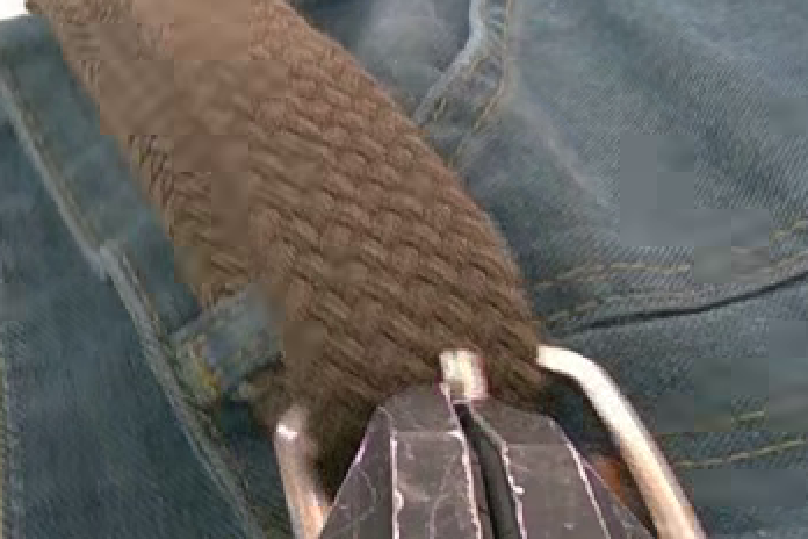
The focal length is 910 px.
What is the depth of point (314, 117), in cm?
12.5
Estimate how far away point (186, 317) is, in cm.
13.2
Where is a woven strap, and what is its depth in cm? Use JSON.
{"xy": [286, 175], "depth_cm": 11.9}
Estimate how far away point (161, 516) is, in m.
0.127
